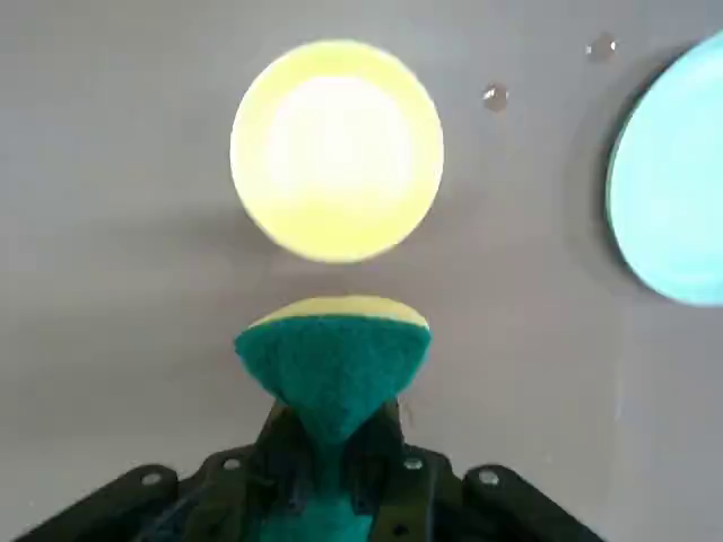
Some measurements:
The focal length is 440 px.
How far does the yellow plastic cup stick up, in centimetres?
4.4 centimeters
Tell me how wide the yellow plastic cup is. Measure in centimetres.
11.9 centimeters
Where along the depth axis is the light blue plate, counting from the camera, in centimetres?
30.6 centimeters
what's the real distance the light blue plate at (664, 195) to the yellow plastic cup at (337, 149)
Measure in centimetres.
23.3 centimeters
